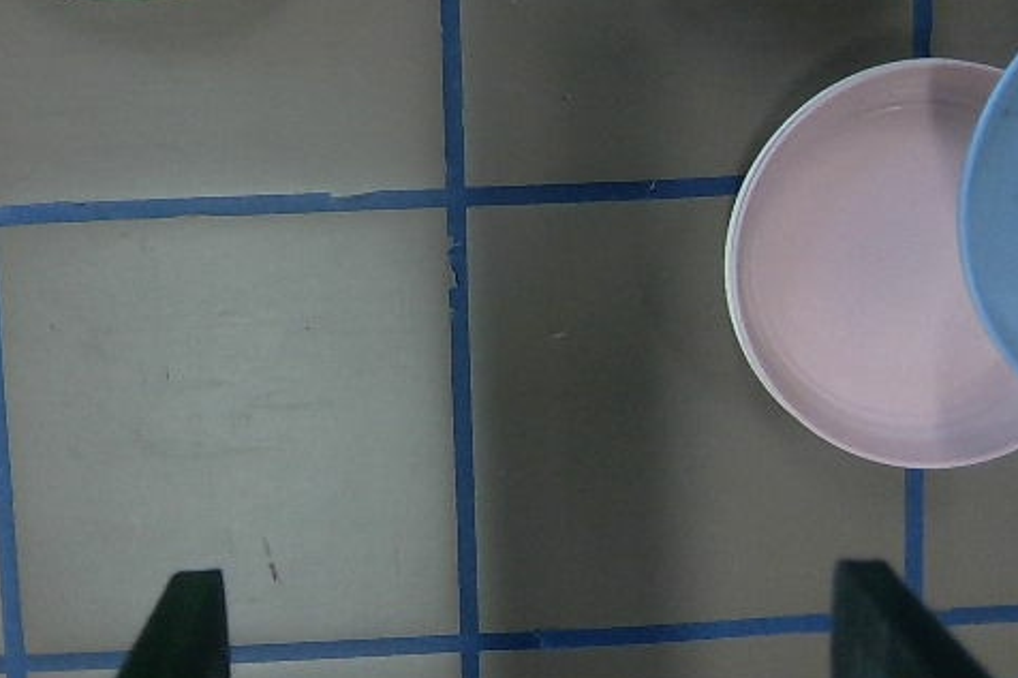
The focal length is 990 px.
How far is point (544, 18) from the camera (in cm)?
50.1
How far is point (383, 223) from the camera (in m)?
0.508
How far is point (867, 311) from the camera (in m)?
0.511
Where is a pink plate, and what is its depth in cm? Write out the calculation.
Position in the image: (856, 324)
Endpoints: (845, 80), (912, 465)
Size in the image = √((912 − 845)² + (465 − 80)²) = 391 px
True size ≈ 19.6 cm
Distance from the camera = focal length × true size ÷ size in the image = 990 × 19.6 ÷ 391 = 49.6 cm
